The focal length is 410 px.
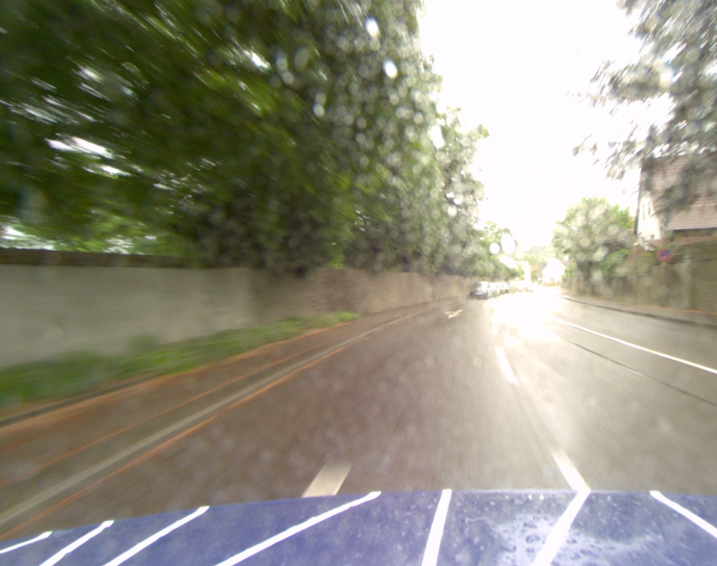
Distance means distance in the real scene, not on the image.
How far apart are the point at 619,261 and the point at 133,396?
2468 cm

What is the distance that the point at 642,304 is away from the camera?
711 inches

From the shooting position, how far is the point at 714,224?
22628 millimetres

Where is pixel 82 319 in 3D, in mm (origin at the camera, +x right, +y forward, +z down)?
(-5051, 9118, 698)

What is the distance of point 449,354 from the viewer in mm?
9379

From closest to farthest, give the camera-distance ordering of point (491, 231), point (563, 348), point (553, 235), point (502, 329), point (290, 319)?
point (563, 348) → point (502, 329) → point (290, 319) → point (553, 235) → point (491, 231)

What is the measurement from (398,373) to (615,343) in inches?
224

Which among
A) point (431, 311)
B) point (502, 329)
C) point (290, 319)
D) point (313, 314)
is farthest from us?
point (431, 311)

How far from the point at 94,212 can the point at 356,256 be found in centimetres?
1045

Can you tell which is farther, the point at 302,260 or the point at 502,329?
the point at 302,260

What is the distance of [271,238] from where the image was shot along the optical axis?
12.1 meters

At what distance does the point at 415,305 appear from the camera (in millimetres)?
26522

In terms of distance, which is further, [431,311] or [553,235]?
[553,235]

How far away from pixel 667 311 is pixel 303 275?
14.6m

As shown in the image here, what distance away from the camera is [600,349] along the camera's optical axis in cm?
861

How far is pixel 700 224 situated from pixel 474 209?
1866 cm

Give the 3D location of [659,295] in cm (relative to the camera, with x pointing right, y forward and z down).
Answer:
(1464, 1714, 63)

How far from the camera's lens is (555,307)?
20.3 m

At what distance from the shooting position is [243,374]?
8.18 meters

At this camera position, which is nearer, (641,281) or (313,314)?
(313,314)

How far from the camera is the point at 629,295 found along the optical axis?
2079cm

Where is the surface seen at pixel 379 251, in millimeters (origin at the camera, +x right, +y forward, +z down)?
(1312, 21561, -1656)

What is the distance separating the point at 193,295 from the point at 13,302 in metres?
3.61
